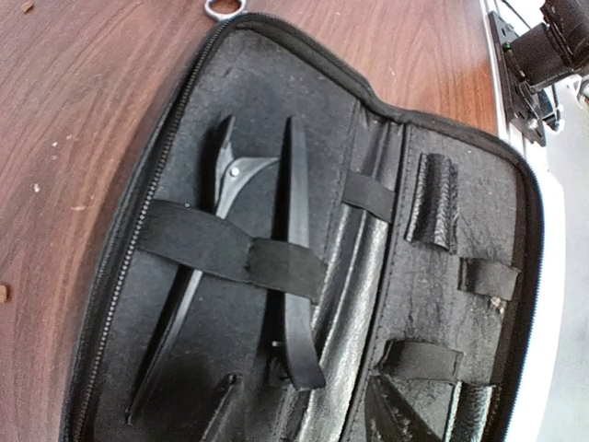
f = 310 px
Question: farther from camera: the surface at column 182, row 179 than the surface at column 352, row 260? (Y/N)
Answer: N

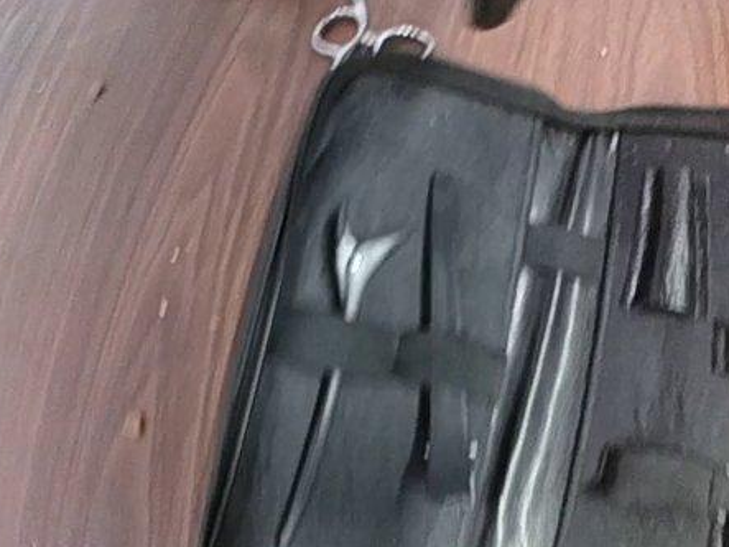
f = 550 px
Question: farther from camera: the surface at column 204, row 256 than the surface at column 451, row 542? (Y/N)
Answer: Y

